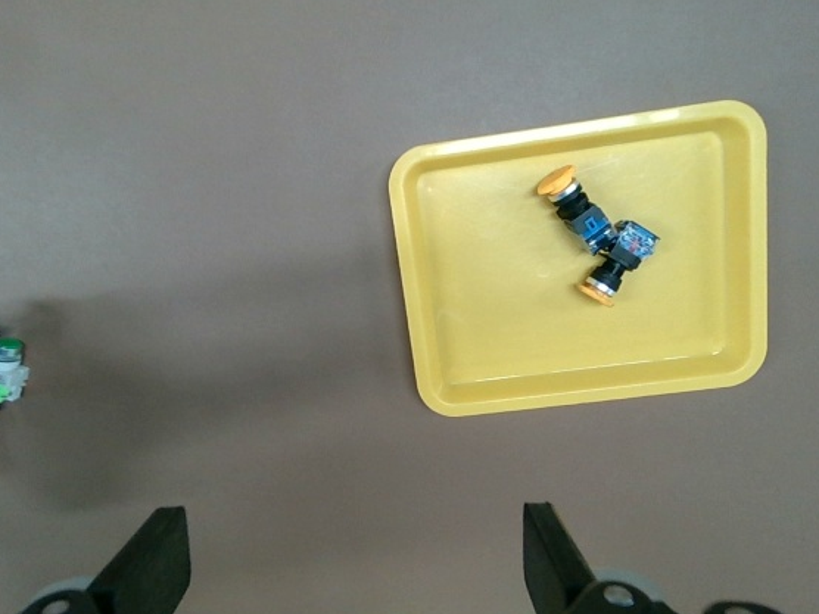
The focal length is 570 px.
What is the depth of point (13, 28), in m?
0.54
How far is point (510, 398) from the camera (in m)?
0.56
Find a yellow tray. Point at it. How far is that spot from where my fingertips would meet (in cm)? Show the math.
Where the fingertips would meet: pixel (356, 514), depth: about 16.4 cm
Yellow tray: pixel (505, 337), depth: about 57.4 cm
Forward = object depth - fingertip depth = 57.4 - 16.4 = 41.0 cm
Right of the fingertips: about 12.3 cm
Down from the fingertips: about -2.9 cm
Total distance = sqrt(forward^2 + right^2 + down^2) = sqrt(41.0^2 + 12.3^2 + (-2.9)^2) = 42.9 cm
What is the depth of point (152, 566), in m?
0.13
